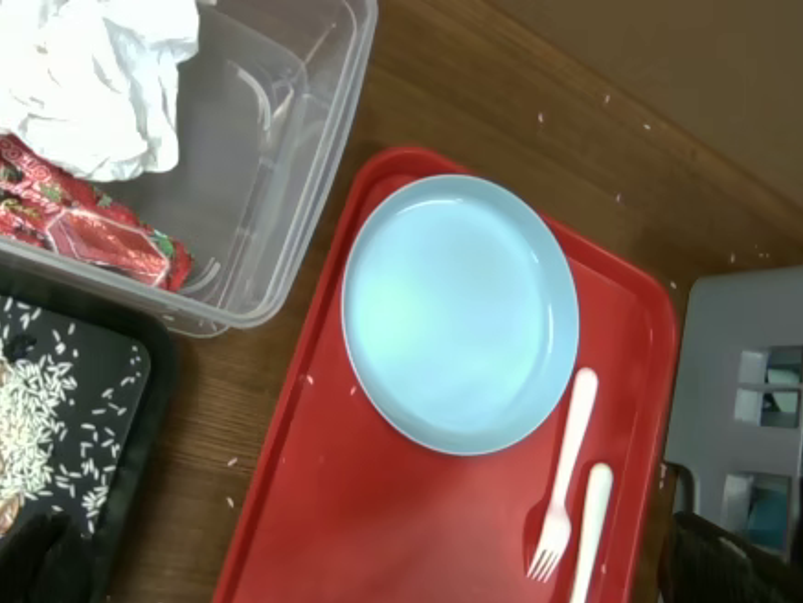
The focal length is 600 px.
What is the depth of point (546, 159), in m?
0.46
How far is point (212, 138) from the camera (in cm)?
35.1
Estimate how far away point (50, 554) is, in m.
0.08
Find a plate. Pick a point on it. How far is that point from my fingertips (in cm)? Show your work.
Where the fingertips would meet: at (369, 543), depth ≈ 9.5 cm
Plate: at (458, 285), depth ≈ 41.0 cm
Forward = object depth - fingertip depth = 41.0 - 9.5 = 31.5 cm
Right of the fingertips ≈ 5.7 cm
Down from the fingertips ≈ -6.6 cm
Distance = √(forward² + right² + down²) = √(31.5² + 5.7² + (-6.6)²) = 32.7 cm
